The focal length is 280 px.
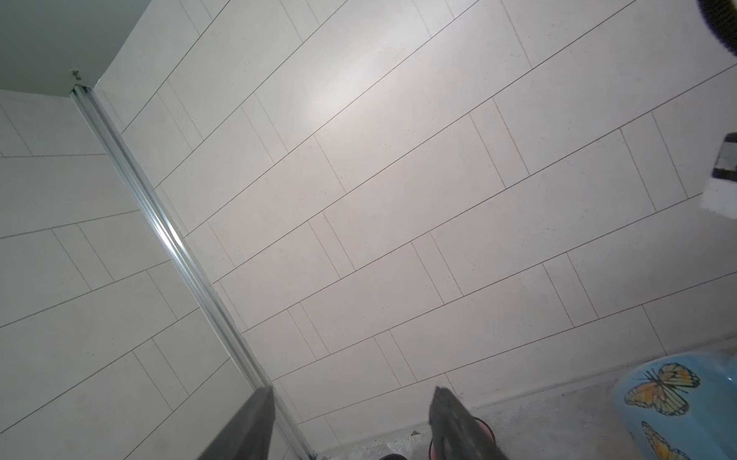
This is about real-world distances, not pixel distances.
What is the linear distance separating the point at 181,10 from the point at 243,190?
0.32 m

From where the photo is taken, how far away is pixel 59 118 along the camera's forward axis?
0.55 metres

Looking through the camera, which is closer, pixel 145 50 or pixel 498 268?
pixel 498 268

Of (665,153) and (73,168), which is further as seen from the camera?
(73,168)

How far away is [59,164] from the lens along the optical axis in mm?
508

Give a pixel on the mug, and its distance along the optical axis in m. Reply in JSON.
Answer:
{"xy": [674, 411], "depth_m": 0.192}

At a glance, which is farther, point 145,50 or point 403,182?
point 145,50

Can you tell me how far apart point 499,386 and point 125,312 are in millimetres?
724

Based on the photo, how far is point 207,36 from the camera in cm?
51.4

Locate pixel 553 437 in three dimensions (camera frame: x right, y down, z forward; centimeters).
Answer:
(27.5, 29.0, 42.5)

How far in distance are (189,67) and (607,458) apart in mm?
888

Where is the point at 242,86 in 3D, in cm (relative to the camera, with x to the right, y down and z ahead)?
(-23.9, -25.3, 52.2)

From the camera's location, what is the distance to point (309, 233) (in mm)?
563

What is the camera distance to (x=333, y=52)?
1.580 ft

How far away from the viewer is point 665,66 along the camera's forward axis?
41.0cm

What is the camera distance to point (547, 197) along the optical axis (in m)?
0.47

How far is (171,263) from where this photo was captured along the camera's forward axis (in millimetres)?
611

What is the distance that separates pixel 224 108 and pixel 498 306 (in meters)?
0.63
